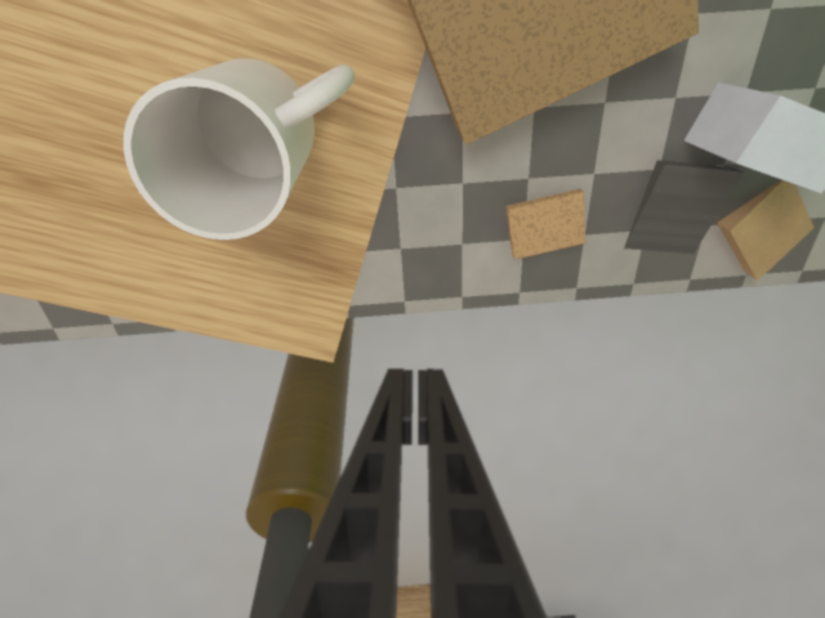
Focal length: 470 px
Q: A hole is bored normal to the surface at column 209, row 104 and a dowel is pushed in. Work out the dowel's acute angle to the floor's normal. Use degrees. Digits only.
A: 0
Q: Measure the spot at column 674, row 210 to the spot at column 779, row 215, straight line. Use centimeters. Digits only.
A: 8
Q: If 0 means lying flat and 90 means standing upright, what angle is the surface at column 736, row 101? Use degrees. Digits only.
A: 90
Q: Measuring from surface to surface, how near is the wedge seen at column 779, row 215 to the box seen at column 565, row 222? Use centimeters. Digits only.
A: 10
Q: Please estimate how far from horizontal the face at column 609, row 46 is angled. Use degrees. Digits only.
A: 10
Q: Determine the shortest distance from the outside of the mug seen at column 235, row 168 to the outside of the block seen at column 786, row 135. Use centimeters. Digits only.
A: 22
